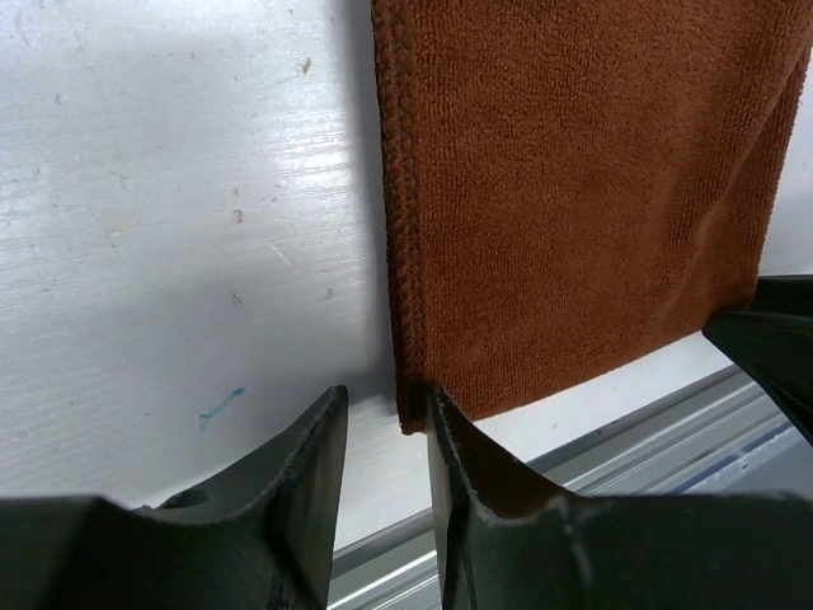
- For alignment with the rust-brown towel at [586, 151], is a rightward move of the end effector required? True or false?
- True
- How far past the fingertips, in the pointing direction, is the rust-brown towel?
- 51mm
